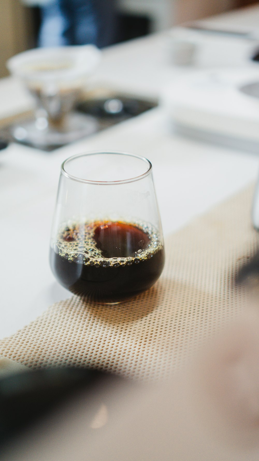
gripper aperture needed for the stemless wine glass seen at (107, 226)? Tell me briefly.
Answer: Probably around 0.083 metres.
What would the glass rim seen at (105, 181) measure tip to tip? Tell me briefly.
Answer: Around 0.067 metres, longest side.
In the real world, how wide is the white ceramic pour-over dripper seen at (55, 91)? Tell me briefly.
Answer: Something like 0.129 metres.
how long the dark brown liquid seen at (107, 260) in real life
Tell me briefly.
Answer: Roughly 0.087 metres.
